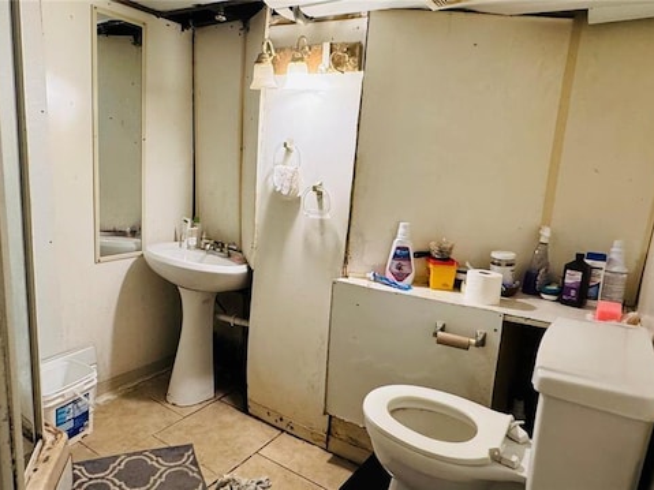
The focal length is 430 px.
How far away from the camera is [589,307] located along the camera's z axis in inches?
61.0

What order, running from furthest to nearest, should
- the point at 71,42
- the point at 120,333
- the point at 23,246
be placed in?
the point at 120,333, the point at 71,42, the point at 23,246

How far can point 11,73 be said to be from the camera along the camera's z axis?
25.3 inches

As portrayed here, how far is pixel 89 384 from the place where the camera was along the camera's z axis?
179 cm

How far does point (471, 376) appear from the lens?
60.9 inches

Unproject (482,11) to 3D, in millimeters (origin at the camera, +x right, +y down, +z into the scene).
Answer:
(543, -823, 1570)

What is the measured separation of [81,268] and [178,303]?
0.65 metres

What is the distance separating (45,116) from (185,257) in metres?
0.86

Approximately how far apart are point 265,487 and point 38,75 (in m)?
1.71

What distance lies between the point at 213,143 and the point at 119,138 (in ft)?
1.58

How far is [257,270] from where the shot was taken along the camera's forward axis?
198 cm

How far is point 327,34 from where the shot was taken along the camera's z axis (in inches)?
68.8

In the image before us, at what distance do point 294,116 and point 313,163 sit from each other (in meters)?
0.21

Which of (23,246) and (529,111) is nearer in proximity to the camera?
(23,246)

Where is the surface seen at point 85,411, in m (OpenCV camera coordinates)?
(-1.05, 0.72, 1.80)

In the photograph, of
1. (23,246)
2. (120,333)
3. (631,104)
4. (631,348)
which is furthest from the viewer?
(120,333)

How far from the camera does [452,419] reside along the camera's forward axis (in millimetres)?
1473

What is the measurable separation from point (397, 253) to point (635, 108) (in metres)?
0.90

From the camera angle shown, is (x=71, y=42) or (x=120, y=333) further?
(x=120, y=333)

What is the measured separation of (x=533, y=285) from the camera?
1.64 meters

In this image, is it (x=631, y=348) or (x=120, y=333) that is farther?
(x=120, y=333)

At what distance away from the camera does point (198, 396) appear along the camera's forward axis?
2175 millimetres

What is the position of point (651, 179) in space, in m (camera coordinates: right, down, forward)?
(1.05, -0.21, 1.50)
